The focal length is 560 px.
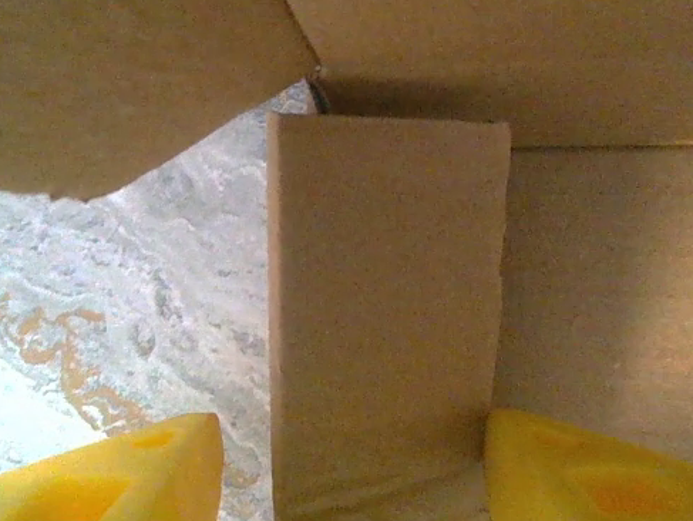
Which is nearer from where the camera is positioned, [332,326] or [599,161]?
[332,326]

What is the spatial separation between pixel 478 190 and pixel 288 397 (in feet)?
0.136

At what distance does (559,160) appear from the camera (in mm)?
114

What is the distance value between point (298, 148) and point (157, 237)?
61 millimetres

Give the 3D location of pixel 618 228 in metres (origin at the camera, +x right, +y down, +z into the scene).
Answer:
(0.056, -0.007, 0.114)

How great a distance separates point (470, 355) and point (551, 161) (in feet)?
0.159

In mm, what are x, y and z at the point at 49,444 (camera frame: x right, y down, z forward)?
(-67, 41, 126)

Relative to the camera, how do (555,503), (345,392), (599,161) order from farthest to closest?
(599,161) → (345,392) → (555,503)

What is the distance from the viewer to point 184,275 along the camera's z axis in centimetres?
12.2

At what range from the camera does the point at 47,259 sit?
124 millimetres

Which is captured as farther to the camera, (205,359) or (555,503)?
(205,359)

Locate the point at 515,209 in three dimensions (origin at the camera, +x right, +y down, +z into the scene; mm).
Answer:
(35, -10, 115)

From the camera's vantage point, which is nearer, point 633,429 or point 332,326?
point 332,326

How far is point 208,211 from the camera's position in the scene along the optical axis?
0.121 m

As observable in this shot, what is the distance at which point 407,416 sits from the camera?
9.0 centimetres

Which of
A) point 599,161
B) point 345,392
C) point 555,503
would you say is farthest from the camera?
point 599,161

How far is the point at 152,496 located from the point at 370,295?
3.8 cm

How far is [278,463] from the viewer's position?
8.9 cm

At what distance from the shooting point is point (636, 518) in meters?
0.060

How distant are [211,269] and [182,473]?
0.175 feet

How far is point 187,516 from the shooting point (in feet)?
0.255

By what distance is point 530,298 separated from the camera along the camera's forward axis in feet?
0.382

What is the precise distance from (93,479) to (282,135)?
0.050 meters
